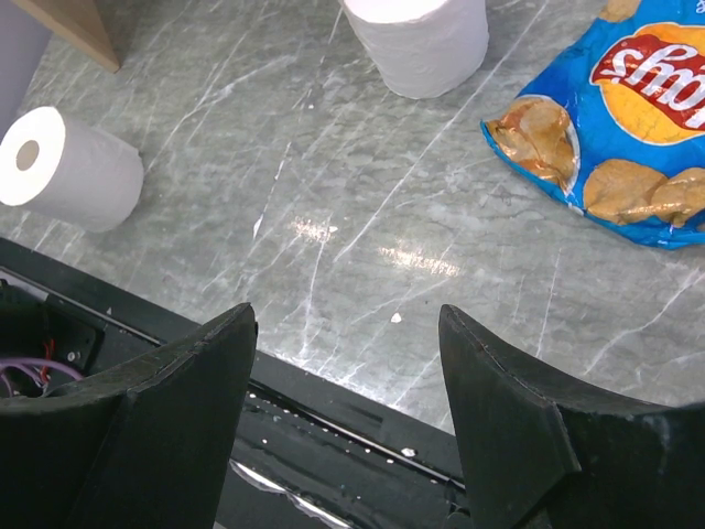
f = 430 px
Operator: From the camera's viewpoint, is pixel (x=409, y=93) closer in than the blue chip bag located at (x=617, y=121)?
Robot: no
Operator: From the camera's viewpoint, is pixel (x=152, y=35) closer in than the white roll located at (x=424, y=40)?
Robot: no
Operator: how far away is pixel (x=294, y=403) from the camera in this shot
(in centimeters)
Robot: It's about 39.8 cm away.
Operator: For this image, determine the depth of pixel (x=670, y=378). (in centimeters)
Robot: 29.8 cm.
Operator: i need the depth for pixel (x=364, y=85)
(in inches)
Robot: It's 17.4 in away.
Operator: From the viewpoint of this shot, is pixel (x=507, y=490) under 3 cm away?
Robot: no
